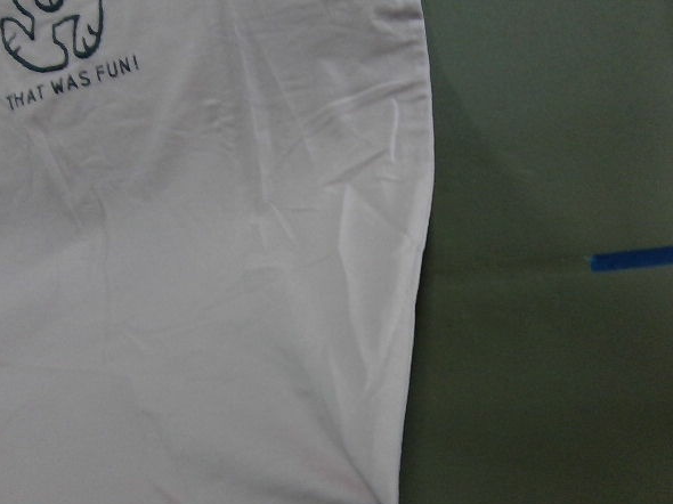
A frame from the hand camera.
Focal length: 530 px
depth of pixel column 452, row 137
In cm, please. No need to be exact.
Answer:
31 centimeters
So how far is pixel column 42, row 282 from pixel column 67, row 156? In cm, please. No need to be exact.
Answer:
9 centimeters
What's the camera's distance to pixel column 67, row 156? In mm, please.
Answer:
361 millimeters
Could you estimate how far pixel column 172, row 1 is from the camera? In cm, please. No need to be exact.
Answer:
33 centimeters
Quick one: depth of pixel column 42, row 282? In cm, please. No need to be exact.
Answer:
36 centimeters
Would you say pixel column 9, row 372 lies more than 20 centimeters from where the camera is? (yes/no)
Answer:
yes
